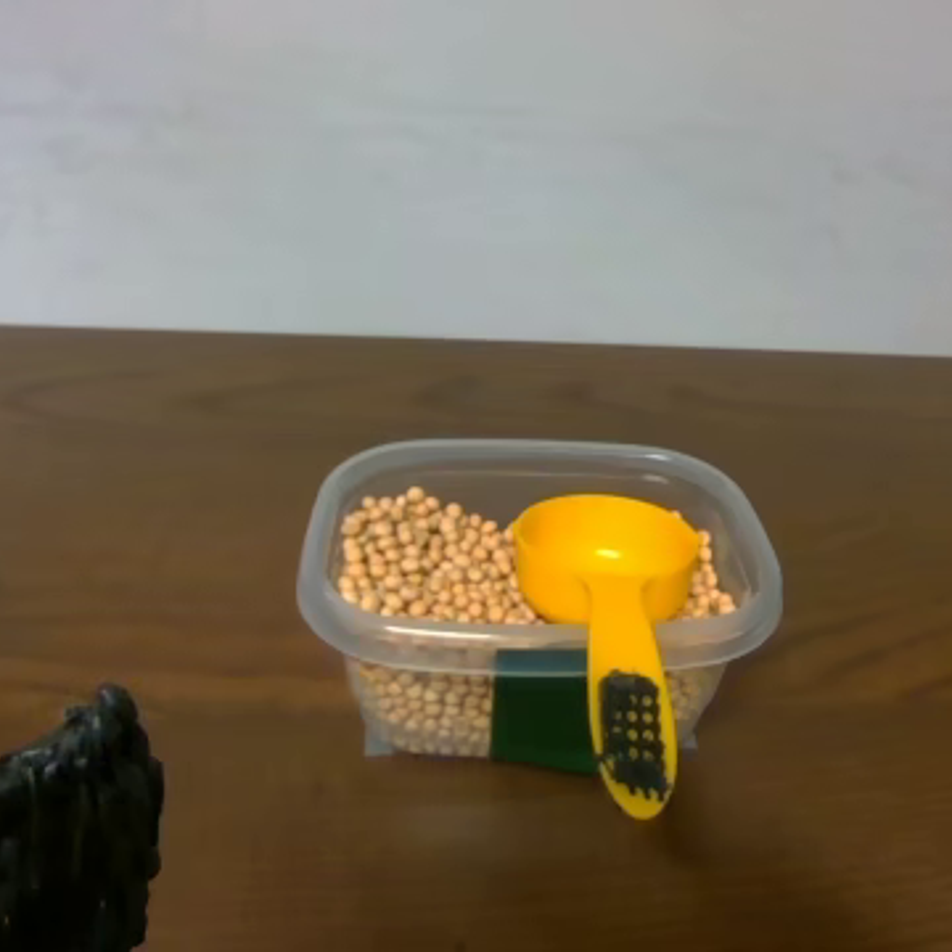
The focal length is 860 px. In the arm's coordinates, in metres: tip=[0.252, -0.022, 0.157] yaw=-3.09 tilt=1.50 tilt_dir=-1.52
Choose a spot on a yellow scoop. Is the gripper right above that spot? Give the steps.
Yellow scoop: pixel (628, 712)
Where the gripper would land: below the image
Error right in the image ≈ 0.022 m
Error up in the image ≈ 0.098 m
Image right, in the arm's axes = (cos(yaw), sin(yaw)) = (cos(-3.09), sin(-3.09)) = (-0.999, -0.052)
Image up, in the arm's axes = (-sin(yaw), cos(yaw)) = (0.052, -0.999)
Move = error right × image right + error up × image up = 0.022 × (-0.999, -0.052) + 0.098 × (0.052, -0.999) = (-0.017, -0.099) m
New position = tip + move = (0.252, -0.022) + (-0.017, -0.099) = (0.235, -0.121) m
Length of the move = √((-0.017)² + (-0.099)²) = 0.100 m
Lined up (within 0.02 m)? 0.100 ≥ 0.02, so no
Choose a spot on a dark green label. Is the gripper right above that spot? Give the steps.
Dark green label: pixel (548, 720)
Where the gripper would land: below the image
Error right in the image ≈ 0.003 m
Error up in the image ≈ 0.142 m
Image right, in the arm's axes = (cos(yaw), sin(yaw)) = (cos(-3.09), sin(-3.09)) = (-0.999, -0.052)
Image up, in the arm's axes = (-sin(yaw), cos(yaw)) = (0.052, -0.999)
Move = error right × image right + error up × image up = 0.003 × (-0.999, -0.052) + 0.142 × (0.052, -0.999) = (0.004, -0.142) m
New position = tip + move = (0.252, -0.022) + (0.004, -0.142) = (0.256, -0.164) m
Length of the move = √(0.004² + (-0.142)²) = 0.142 m
Lined up (within 0.02 m)? 0.142 ≥ 0.02, so no
